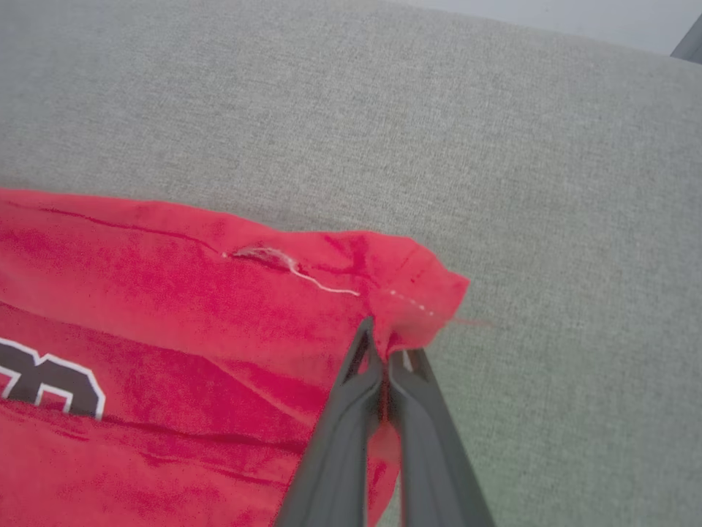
### From this vantage point, how far off is pixel (619,151)?
20.4 centimeters.

### Now determine: pixel (556,77) or pixel (254,466), which is farther from the camera?
Pixel (556,77).

### Tell me the distance from the viewpoint to pixel (647,293).
17.3 centimeters.

### Is pixel (518,149) located more distant from the camera compared to pixel (610,300)? (Y/N)
Y.

